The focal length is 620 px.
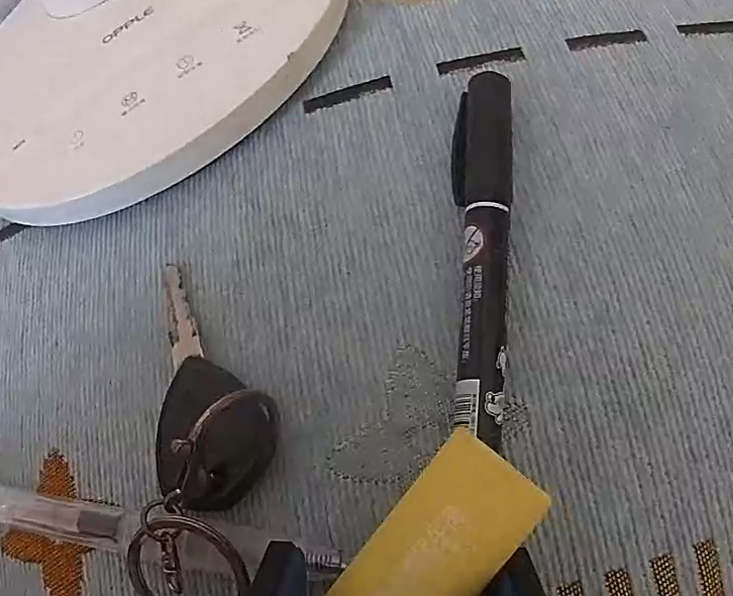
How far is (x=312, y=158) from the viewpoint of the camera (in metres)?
0.168

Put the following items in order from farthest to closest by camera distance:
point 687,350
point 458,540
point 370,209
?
1. point 370,209
2. point 687,350
3. point 458,540

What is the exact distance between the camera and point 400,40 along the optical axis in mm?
180

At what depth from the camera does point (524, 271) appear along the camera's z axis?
0.143 metres

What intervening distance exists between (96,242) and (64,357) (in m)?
0.035

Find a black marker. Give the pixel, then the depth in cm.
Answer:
(483, 261), 13.8 cm

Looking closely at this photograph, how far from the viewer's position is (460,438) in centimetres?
10.6

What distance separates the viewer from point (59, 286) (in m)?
0.170

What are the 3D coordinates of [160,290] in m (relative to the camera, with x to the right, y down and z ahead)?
(-0.055, -0.003, 0.162)

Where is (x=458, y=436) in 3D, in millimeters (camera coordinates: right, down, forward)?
(16, 24, 106)

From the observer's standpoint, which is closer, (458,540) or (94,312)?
(458,540)

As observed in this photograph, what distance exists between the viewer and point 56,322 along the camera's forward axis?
0.543ft

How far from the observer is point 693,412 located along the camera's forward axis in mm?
122

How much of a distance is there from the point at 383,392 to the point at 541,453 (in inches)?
1.48

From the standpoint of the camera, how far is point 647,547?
11.3 centimetres

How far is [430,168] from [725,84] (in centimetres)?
9.3

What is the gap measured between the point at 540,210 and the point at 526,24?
6.9 cm

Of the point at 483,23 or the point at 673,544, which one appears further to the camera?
the point at 483,23
